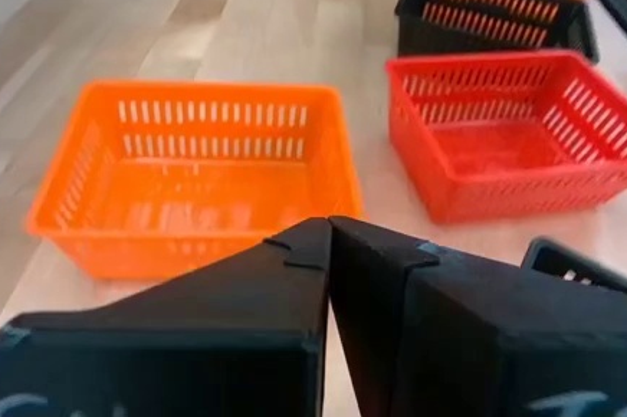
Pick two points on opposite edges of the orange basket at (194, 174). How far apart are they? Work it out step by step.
Physical size: about 15.0 cm
Edges: (43, 177), (358, 185)
Apparent size = sqrt((358 - 43)^2 + (185 - 177)^2) = 315 px
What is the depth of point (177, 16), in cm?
43.4
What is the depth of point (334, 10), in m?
0.47
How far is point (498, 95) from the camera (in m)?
0.35
